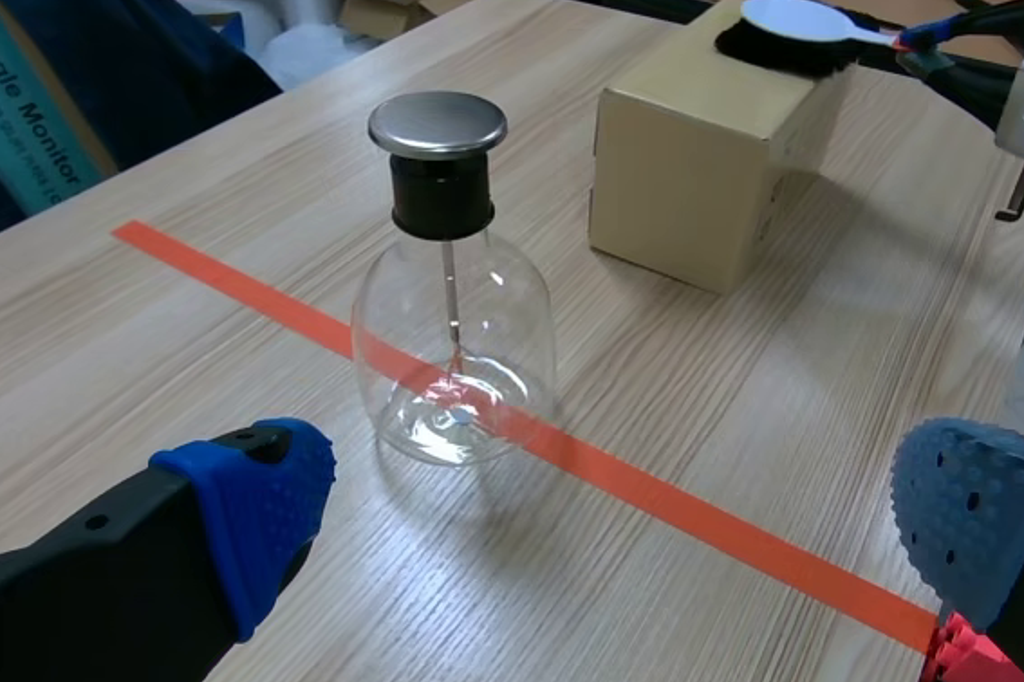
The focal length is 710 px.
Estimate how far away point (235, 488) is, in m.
0.09
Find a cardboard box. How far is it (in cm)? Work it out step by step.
Pixel: (698, 174)
Edge pixels: (625, 258), (752, 65)
Apparent span = √((752 - 625)² + (258 - 65)²) = 231 px
True span ≈ 12.9 cm
Depth = focal length · true span / apparent span = 710 · 12.9 / 231 = 39.6 cm
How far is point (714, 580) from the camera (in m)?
0.31
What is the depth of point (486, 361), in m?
0.31
